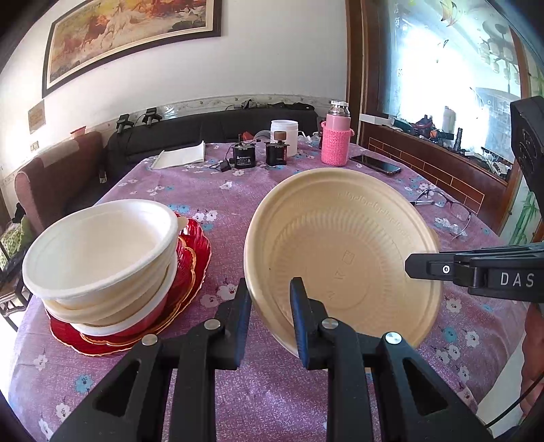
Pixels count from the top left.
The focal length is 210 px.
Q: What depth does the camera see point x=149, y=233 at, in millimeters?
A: ~176mm
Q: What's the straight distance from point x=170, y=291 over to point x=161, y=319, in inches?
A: ~1.2in
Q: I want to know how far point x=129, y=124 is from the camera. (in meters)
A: ~1.292m
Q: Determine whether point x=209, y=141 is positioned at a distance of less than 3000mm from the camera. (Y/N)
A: Y
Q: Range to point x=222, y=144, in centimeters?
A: ~70.5cm
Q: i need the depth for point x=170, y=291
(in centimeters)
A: ~16.6cm
